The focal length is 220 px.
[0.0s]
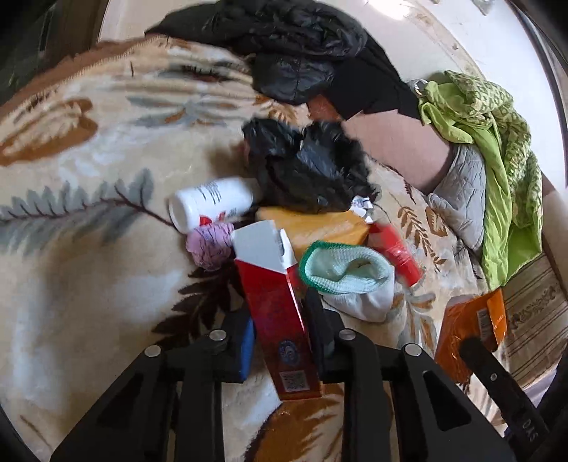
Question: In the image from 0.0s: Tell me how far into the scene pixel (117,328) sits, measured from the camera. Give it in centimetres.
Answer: 9 centimetres

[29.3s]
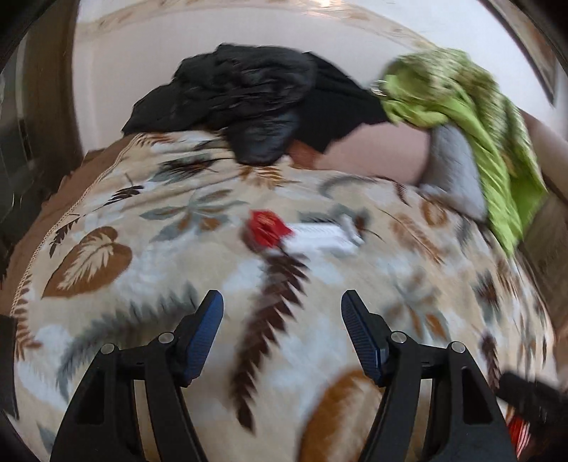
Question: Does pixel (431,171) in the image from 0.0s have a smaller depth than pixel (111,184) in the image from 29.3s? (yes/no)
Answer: No

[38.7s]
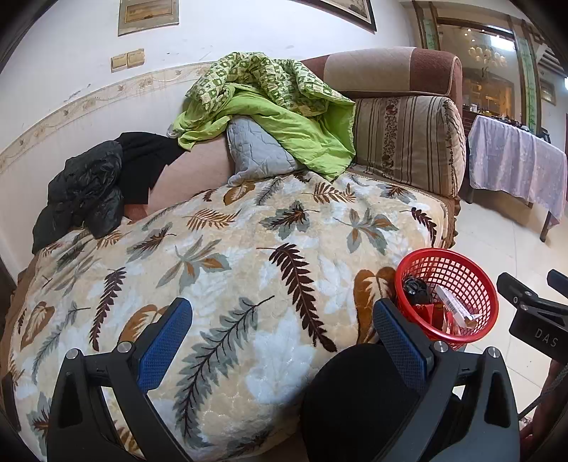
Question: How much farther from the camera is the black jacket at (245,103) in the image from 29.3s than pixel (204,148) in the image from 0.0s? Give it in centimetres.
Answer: 26 centimetres

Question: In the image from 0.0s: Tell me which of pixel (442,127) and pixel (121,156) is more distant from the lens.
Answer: Pixel (442,127)

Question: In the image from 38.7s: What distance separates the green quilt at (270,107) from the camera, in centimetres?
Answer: 75 centimetres

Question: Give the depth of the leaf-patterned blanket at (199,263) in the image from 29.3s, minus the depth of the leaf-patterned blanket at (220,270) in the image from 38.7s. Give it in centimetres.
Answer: -15 centimetres

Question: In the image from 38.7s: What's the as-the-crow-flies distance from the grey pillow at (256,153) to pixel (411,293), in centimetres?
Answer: 66 centimetres

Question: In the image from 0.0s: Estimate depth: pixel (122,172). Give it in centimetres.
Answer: 13 centimetres

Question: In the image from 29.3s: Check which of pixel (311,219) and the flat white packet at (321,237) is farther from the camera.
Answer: Pixel (311,219)

